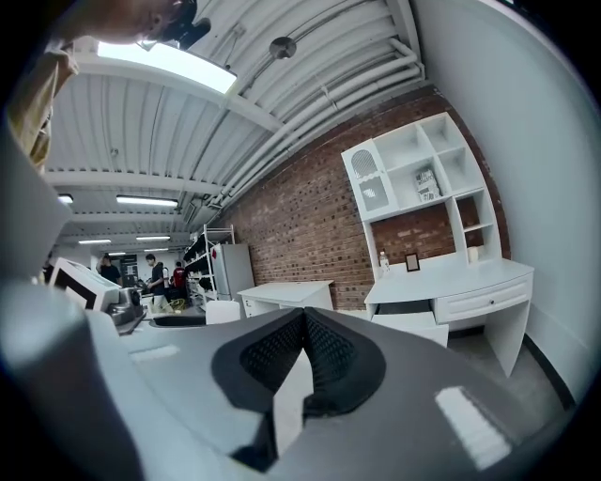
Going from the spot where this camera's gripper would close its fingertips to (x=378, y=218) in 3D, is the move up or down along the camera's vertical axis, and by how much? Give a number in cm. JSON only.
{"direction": "up", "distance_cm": 19.5}

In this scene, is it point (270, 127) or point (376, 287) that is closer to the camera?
point (376, 287)

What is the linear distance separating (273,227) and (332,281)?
1186mm

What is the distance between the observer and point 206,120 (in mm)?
1301

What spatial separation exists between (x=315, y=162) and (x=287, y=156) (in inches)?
20.39

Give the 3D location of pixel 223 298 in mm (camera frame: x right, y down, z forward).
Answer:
(-1339, 1086, 2135)

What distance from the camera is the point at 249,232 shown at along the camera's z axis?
2.58m

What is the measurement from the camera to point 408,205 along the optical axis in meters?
1.04

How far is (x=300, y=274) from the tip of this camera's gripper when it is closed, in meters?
1.82

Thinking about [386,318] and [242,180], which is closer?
[386,318]

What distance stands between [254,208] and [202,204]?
5.205ft

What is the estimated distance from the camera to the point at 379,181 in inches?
38.38

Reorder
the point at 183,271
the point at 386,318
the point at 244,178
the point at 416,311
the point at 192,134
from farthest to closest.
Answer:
the point at 183,271 > the point at 244,178 > the point at 192,134 > the point at 416,311 > the point at 386,318

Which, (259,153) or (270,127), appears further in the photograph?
(259,153)

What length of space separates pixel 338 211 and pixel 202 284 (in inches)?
116.75

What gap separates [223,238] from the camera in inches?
125.64

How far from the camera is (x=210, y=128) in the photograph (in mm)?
1370

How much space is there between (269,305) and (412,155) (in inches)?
88.34

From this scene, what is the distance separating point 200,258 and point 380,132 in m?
3.58

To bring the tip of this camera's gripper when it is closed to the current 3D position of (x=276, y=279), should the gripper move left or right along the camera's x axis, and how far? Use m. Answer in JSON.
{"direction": "left", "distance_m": 0.374}

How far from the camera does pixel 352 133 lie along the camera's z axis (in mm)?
1360

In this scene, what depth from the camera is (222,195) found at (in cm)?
247.5

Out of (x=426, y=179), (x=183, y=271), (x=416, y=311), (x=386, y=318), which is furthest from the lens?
(x=183, y=271)

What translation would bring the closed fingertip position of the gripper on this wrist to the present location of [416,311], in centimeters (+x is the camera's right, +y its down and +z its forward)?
(82.6, 48.8, 65.6)

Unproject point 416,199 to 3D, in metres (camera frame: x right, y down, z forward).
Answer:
(0.985, -0.303, 0.988)

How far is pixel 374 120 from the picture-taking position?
118.9cm

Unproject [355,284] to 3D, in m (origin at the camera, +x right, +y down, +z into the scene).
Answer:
(0.586, 0.526, 1.417)
